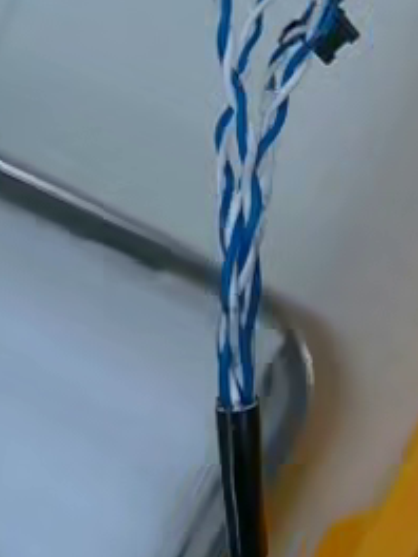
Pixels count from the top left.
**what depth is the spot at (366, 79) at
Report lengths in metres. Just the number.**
0.289

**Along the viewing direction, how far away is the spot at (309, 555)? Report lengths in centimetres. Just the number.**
32.6

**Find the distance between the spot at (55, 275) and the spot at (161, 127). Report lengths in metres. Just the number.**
0.067

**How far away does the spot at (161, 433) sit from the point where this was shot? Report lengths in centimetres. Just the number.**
31.6

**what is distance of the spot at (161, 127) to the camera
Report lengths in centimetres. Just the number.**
30.1

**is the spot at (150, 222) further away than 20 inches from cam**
No.

